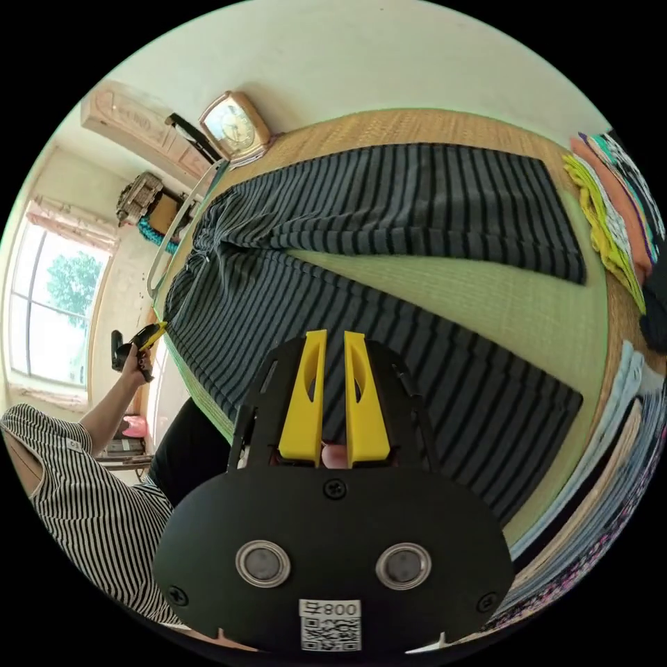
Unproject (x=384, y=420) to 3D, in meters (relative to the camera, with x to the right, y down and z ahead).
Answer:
(0.019, 0.032, 0.071)

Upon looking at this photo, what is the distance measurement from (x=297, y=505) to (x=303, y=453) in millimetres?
20

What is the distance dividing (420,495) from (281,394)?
6.3 cm

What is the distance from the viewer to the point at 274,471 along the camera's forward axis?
0.154 ft

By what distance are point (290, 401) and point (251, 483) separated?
36 millimetres

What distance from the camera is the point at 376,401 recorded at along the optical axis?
0.252ft

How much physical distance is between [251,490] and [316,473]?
0.064ft

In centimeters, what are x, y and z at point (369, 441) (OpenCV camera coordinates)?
(1.2, 3.7, 6.3)

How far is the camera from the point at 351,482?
0.149 ft

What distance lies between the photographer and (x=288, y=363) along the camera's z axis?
0.301 feet

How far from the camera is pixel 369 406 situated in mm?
75

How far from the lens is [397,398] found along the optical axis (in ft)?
0.26

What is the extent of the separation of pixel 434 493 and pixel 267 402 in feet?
0.22

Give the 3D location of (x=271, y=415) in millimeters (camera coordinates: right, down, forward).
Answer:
(-25, 30, 69)

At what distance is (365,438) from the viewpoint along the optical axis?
64 millimetres

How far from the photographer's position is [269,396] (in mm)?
76

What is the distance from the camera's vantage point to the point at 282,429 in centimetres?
6.5
